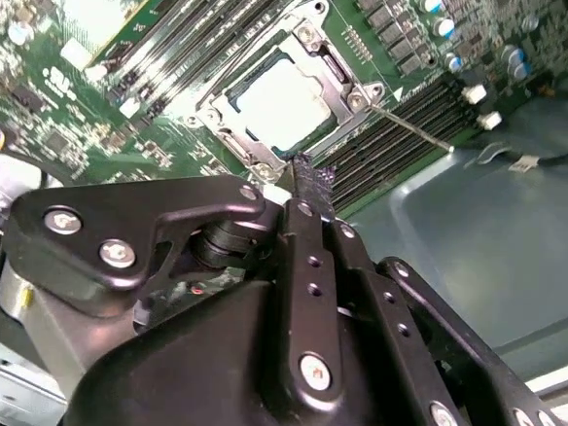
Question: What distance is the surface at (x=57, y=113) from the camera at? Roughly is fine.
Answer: around 9 inches

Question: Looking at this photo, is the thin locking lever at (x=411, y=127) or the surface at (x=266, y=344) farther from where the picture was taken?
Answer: the thin locking lever at (x=411, y=127)

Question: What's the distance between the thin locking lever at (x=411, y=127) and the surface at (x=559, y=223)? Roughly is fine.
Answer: around 4 inches

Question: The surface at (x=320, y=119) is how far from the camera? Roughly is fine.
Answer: around 9 inches

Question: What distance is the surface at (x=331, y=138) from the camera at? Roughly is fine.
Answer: around 9 inches

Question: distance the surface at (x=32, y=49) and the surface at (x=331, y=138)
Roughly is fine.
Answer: around 7 inches

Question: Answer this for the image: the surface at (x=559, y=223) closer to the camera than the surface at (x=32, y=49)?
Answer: yes

